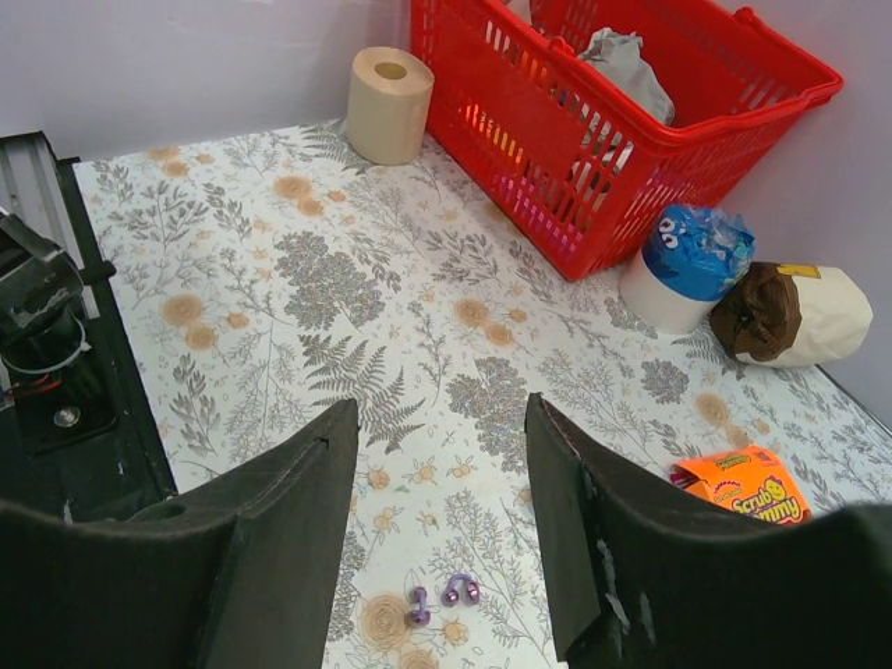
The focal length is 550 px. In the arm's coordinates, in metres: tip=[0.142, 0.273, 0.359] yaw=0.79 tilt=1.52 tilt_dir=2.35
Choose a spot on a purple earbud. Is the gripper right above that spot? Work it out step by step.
Purple earbud: at (450, 595)
Where the gripper would land: (369, 632)
Error right in the picture ≈ 0.063 m
Error up in the picture ≈ 0.029 m
Picture right, in the arm's axes = (cos(yaw), sin(yaw)) = (cos(0.79), sin(0.79)) = (0.704, 0.710)
Picture up, in the arm's axes = (-sin(yaw), cos(yaw)) = (-0.710, 0.704)
Move = error right × picture right + error up × picture up = 0.063 × (0.704, 0.710) + 0.029 × (-0.710, 0.704) = (0.024, 0.065) m
Target = tip + move = (0.142, 0.273) + (0.024, 0.065) = (0.166, 0.338) m
Length of the move = √(0.024² + 0.065²) = 0.069 m
Lined up (within 0.02 m)? 0.069 ≥ 0.02, so no
